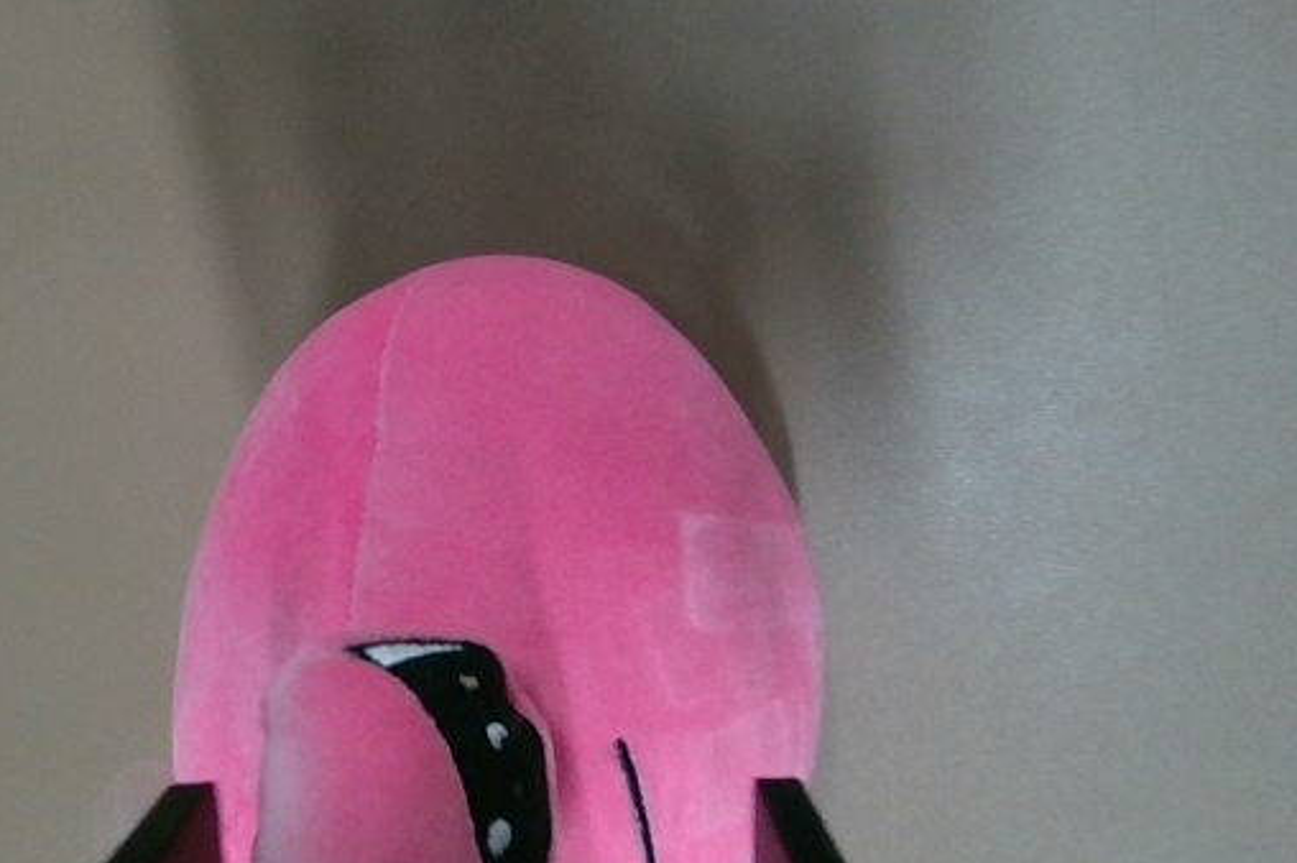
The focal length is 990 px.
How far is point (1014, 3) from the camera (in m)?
0.238
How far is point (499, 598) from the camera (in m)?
0.174
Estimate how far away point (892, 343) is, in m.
0.266
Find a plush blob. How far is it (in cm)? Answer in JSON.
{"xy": [499, 665], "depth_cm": 15.6}
